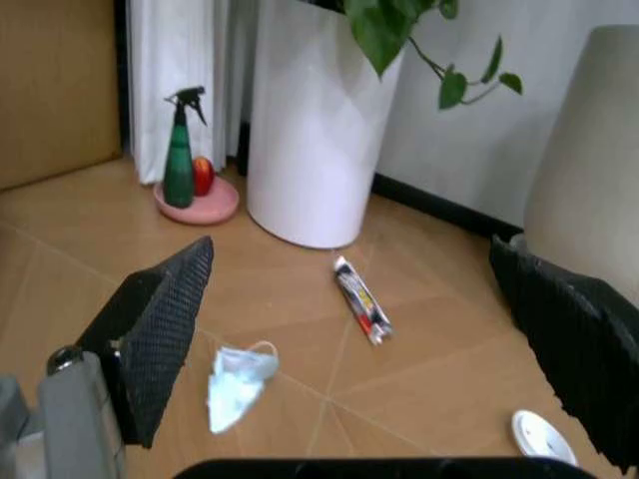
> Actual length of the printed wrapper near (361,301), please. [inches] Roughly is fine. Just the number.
8
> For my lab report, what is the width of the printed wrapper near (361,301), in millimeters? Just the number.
50
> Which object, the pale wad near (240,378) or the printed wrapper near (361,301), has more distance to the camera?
printed wrapper
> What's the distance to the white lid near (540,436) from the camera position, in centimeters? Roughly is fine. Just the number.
53
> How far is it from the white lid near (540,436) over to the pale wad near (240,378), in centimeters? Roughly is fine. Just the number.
49
